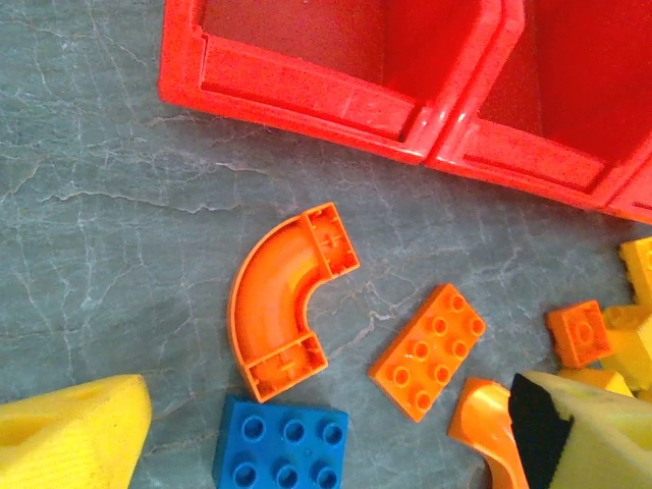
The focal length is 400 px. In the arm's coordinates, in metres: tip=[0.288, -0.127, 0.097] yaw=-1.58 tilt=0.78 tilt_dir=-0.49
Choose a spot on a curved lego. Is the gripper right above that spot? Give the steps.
Curved lego: at (275, 301)
Going straight down, the gripper lands at: (254, 371)
Gap right in the picture ≈ 0.010 m
Gap up in the picture ≈ 0.028 m
Picture right, in the arm's axes = (cos(yaw), sin(yaw)) = (cos(-1.58), sin(-1.58)) = (-0.009, -1.000)
Picture up, in the arm's axes = (-sin(yaw), cos(yaw)) = (1.000, -0.009)
Move = gap right × picture right + gap up × picture up = 0.010 × (-0.009, -1.000) + 0.028 × (1.000, -0.009) = (0.028, -0.010) m
New position = tip + move = (0.288, -0.127) + (0.028, -0.010) = (0.316, -0.137) m
Distance to move = √(0.028² + (-0.010)²) = 0.030 m
Lined up (within 0.02 m)? 0.030 ≥ 0.02, so no
